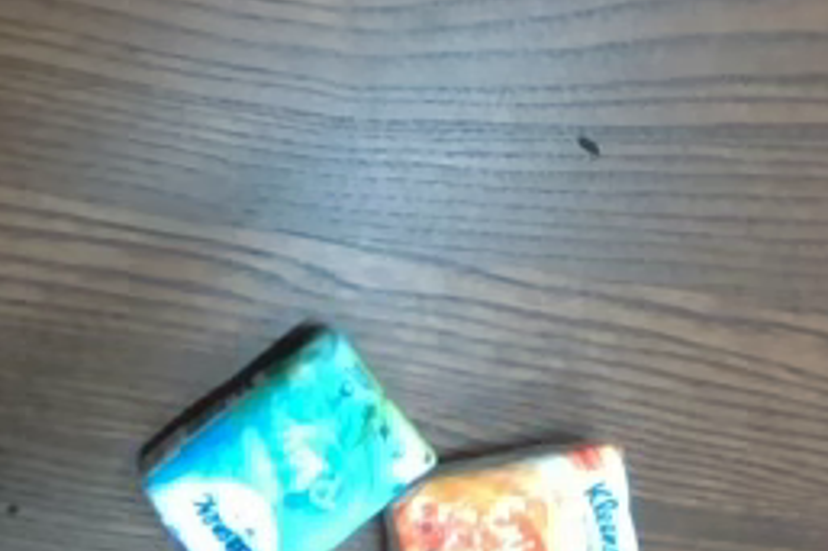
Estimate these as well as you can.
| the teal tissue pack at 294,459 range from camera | 12.2 in |
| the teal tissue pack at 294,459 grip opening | 2.9 in |
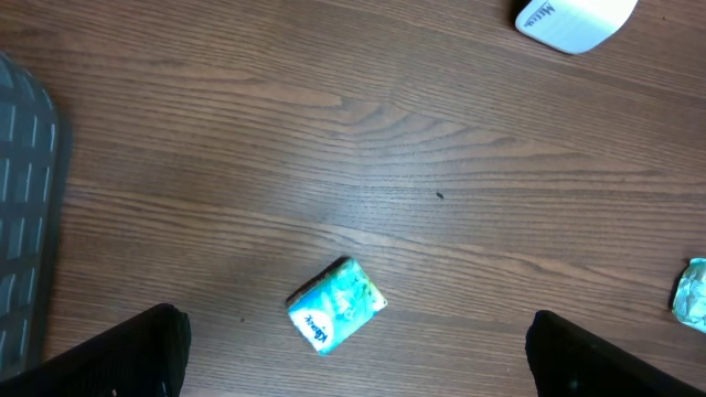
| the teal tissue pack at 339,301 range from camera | 12.2 in |
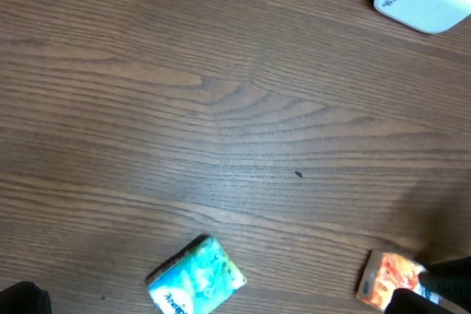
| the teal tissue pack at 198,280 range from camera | 12.2 in |
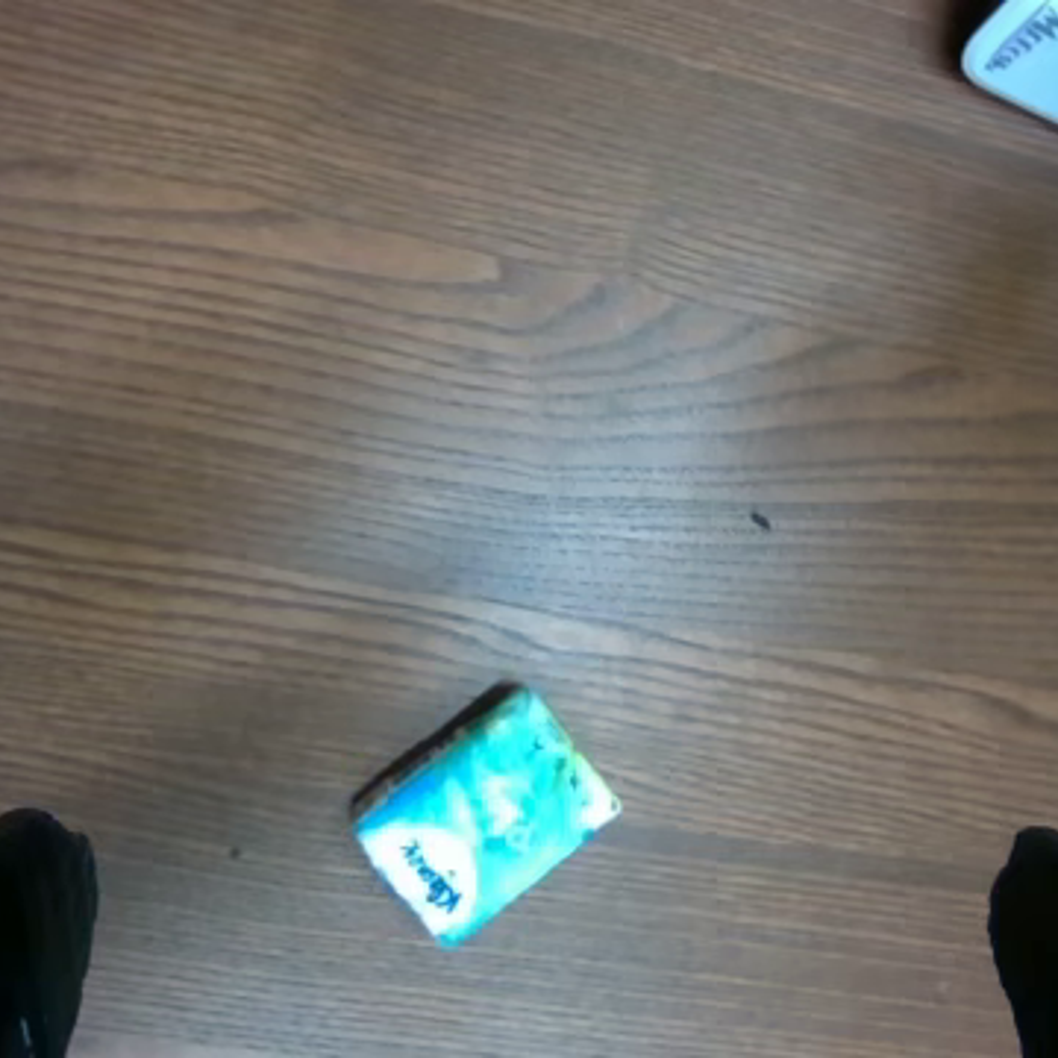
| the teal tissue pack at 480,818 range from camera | 12.2 in |
